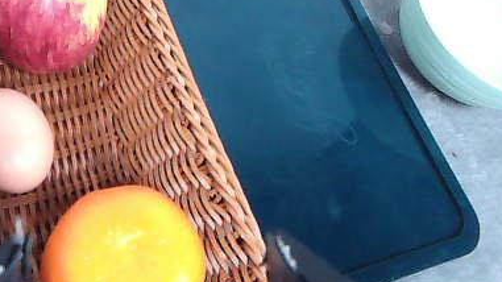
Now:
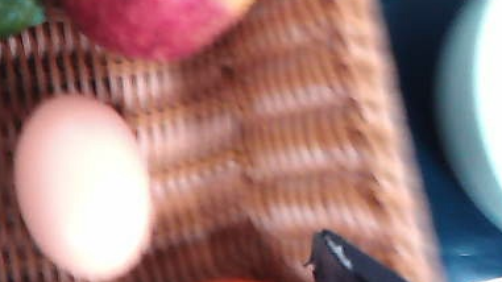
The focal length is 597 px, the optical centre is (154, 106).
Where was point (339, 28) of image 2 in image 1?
[156, 35]
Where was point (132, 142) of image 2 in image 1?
[38, 109]
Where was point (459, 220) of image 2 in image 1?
[280, 176]
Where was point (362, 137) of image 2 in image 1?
[177, 89]
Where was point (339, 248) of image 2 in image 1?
on the gripper
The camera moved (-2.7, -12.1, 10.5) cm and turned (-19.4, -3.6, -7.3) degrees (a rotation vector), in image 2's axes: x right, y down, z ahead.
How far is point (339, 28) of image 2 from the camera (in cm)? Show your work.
Match in image 1: (156, 35)
Lens distortion: small
Corrected for the turn = (156, 35) rotated by (19.4, 3.6, 7.3) degrees = (220, -184)
Parallax in y = -184 − 28 = -212 px
Pixels from centre = -184 − 106 = -290 px
Depth = (focal length × move down − pixels from centre × move ahead) / parallax = (597 × (-12.1) − (-290) × 10.5) / (-212) = (-7223.7 − (-3045)) / (-212) = -4178.7 / (-212) = 19.7 cm
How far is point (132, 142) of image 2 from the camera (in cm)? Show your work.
Match in image 1: (38, 109)
Lens distortion: small
Corrected for the turn = (38, 109) rotated by (19.4, 3.6, 7.3) degrees = (85, -113)
Parallax in y = -113 − 142 = -255 px
Pixels from centre = -113 − 106 = -219 px
Depth = (focal length × move down − pixels from centre × move ahead) / parallax = (597 × (-12.1) − (-219) × 10.5) / (-255) = (-7223.7 − (-2299.5)) / (-255) = -4924.2 / (-255) = 19.3 cm
